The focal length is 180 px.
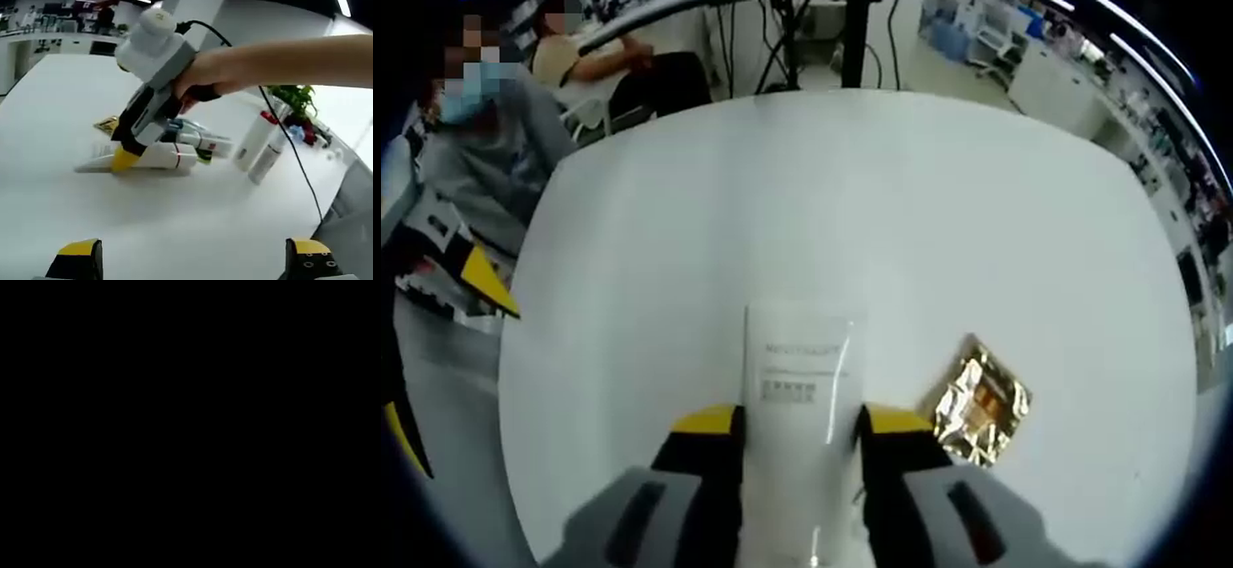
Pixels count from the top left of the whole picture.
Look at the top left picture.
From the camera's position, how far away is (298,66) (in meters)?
0.158

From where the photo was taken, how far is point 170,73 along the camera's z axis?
17.8cm

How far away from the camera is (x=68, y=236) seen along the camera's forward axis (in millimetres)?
133

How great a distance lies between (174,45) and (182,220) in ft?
0.663

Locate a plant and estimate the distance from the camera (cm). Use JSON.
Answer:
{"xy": [291, 99], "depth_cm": 90.3}

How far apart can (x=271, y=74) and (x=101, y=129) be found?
0.287 metres

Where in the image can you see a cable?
[301,168]

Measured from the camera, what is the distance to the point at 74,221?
151 mm

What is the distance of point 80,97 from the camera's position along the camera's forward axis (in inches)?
15.11

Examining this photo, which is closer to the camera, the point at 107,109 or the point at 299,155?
the point at 107,109

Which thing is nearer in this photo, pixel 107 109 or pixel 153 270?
pixel 153 270

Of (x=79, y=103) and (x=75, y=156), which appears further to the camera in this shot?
(x=79, y=103)

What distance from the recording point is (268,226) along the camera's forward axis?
25.0 centimetres

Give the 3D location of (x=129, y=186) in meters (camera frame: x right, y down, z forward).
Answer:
(-0.076, 0.060, 0.225)

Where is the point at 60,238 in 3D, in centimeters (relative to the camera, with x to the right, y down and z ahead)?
(-12.9, 9.3, 12.7)

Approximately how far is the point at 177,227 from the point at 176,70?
0.179 m

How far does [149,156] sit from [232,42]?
3305mm

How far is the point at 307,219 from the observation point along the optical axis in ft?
0.995

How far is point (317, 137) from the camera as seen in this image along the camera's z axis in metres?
1.043
